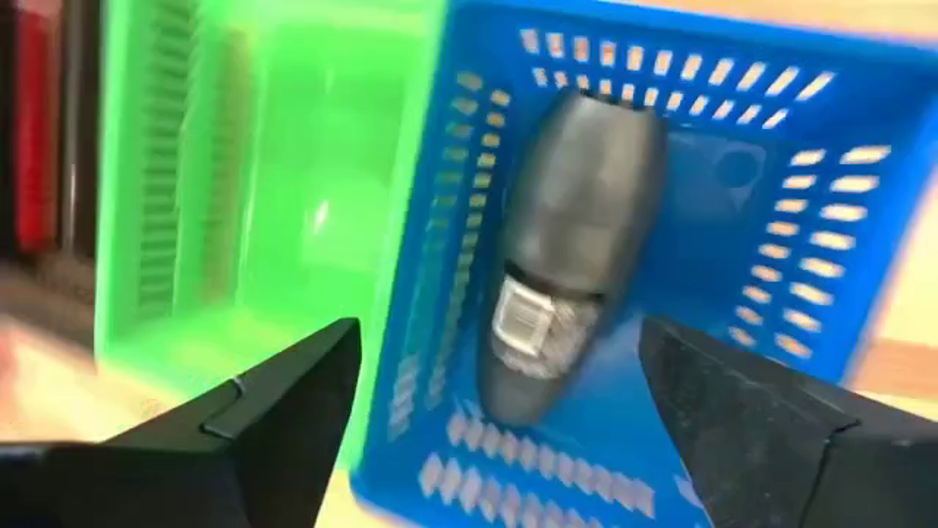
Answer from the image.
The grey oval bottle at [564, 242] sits 0.05 metres from the gripper's fingertips.
